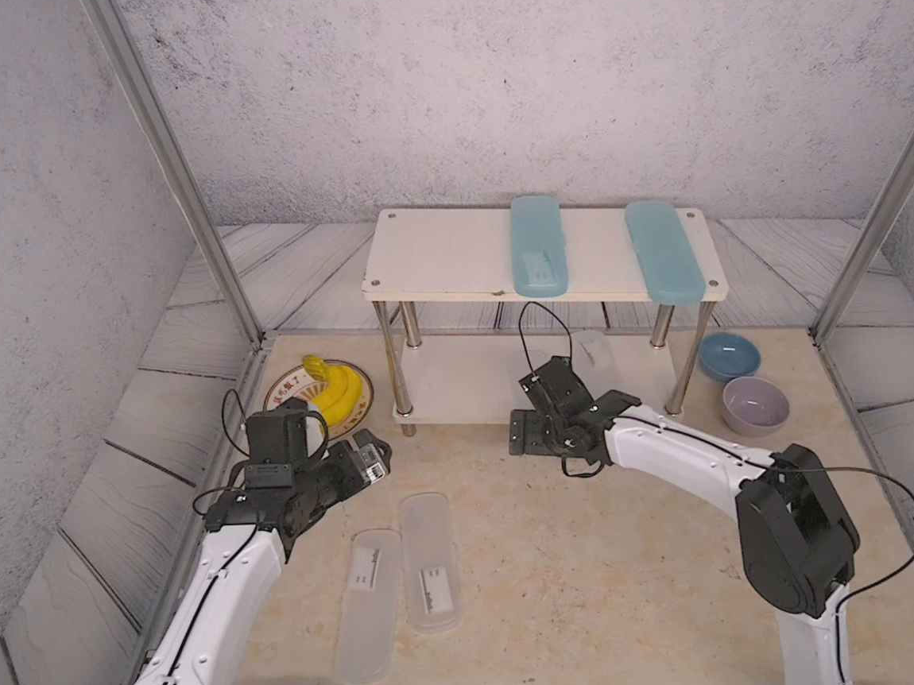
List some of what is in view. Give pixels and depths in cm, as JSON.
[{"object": "blue ceramic bowl", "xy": [725, 357], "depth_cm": 116.9}, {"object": "lilac ceramic bowl", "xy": [752, 406], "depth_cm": 107.7}, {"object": "decorated round plate", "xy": [294, 383], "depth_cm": 114.5}, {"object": "yellow toy banana bunch", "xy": [338, 394], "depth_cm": 106.5}]
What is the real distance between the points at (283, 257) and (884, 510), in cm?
114.3
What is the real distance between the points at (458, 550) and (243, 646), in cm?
45.6
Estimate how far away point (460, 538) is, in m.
0.944
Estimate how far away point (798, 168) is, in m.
1.004
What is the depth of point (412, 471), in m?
1.037
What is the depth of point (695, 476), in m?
0.587
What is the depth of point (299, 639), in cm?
85.0
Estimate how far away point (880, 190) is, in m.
1.030
